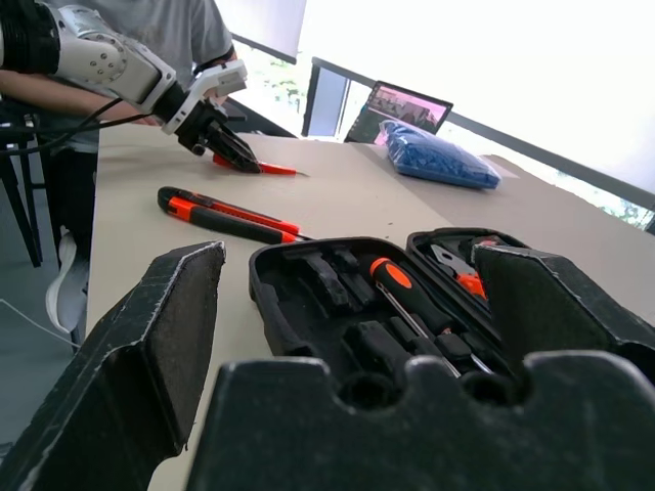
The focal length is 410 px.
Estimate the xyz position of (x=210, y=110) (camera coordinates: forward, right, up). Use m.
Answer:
(0.460, -0.128, 0.150)

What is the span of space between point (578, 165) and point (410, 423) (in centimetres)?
96.0

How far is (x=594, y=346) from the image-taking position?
0.06 meters

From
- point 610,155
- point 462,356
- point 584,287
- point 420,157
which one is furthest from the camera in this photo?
point 610,155

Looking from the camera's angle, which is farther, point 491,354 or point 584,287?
point 491,354

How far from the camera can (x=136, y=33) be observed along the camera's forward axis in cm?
80.8

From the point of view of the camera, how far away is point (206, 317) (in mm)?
86

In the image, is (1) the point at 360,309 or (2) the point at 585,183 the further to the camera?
(2) the point at 585,183

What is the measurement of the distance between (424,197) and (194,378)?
53.3 centimetres

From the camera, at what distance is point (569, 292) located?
66 mm

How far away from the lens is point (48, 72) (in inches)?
14.57

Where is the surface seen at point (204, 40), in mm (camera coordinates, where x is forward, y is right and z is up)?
(889, -262, 447)

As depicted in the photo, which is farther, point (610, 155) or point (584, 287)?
point (610, 155)

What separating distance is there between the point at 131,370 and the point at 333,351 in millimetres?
212

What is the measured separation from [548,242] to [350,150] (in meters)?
0.35

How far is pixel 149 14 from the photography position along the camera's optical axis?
2.663ft

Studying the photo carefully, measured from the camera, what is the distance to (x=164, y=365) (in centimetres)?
6.2

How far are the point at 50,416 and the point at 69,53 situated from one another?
41.5cm

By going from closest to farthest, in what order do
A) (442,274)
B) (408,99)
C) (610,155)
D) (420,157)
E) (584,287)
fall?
(584,287) < (442,274) < (420,157) < (610,155) < (408,99)

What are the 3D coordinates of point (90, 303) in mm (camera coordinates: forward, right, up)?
(263, -152, -40)

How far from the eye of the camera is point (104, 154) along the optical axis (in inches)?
18.17

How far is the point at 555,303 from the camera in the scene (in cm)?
6.9

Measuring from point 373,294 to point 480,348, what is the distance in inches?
3.37
